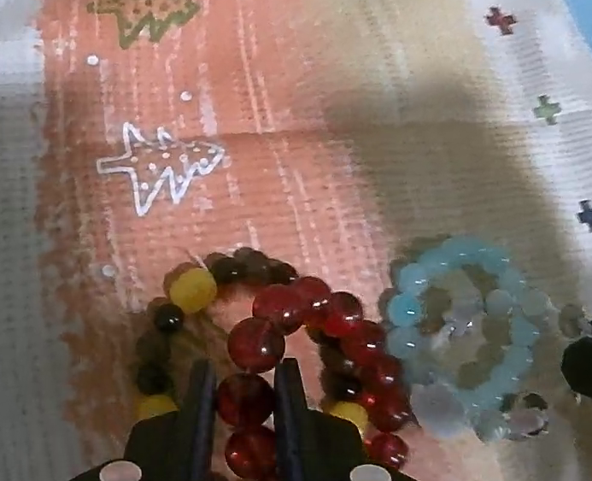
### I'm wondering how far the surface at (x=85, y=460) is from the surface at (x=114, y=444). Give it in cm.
Approx. 1.0 centimeters

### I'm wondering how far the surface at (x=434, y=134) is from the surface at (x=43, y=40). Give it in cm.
Approx. 15.9 centimeters

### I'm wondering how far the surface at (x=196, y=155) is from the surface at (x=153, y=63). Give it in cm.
Approx. 4.2 centimeters

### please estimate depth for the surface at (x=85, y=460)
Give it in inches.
Approx. 5.2 inches

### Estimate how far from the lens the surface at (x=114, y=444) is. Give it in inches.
Approx. 5.4 inches

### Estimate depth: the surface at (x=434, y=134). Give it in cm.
Approx. 21.4 centimeters

